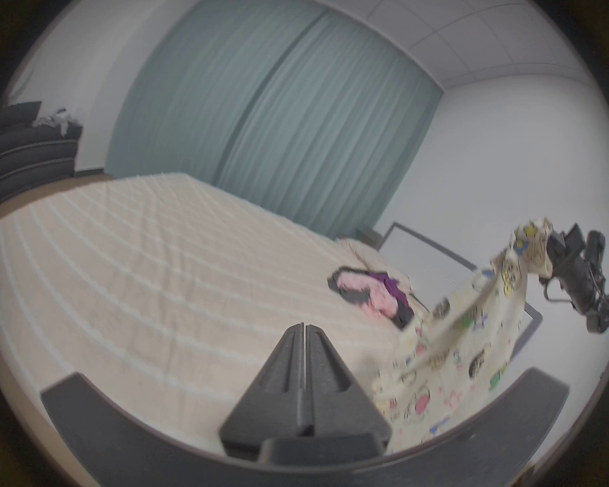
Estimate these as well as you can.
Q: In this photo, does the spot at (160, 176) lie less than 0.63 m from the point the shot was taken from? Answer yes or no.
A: No.
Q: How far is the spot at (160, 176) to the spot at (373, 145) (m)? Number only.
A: 1.88
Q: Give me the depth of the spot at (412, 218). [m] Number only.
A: 1.39
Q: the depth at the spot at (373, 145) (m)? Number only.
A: 1.49
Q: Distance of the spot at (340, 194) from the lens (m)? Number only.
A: 1.65
